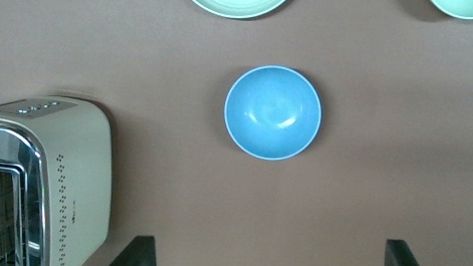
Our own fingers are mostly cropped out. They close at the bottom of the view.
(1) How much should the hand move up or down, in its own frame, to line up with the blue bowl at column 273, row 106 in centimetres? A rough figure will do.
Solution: 3 centimeters up
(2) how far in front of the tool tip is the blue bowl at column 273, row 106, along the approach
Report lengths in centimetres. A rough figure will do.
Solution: 43 centimeters
